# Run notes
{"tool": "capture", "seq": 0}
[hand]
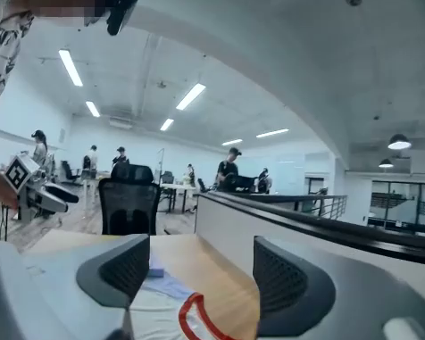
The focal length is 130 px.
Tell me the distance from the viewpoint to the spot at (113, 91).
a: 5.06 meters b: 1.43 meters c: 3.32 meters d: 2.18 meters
c
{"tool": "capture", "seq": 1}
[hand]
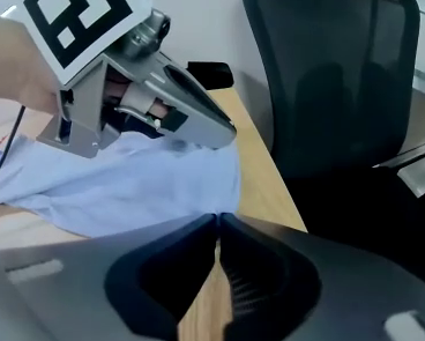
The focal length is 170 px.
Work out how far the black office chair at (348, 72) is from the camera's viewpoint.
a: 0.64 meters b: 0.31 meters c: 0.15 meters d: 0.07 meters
b
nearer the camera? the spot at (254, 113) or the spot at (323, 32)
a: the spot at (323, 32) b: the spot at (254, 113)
a
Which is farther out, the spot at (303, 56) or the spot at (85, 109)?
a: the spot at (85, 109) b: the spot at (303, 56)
b
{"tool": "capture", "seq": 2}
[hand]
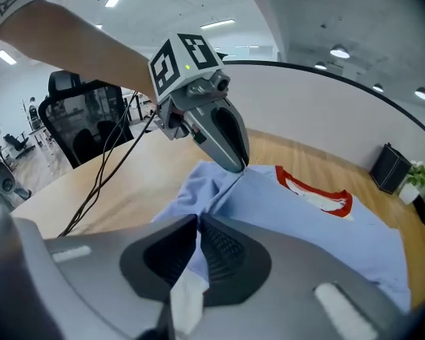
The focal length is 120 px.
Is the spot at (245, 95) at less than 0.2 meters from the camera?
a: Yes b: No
b
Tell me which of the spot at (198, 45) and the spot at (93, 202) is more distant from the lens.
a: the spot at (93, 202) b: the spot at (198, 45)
a
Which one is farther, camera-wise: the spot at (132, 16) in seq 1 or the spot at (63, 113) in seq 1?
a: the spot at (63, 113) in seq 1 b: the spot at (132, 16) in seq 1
a
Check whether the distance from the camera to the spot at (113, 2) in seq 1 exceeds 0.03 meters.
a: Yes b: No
a
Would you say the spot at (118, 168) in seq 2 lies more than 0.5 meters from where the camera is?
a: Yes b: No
b
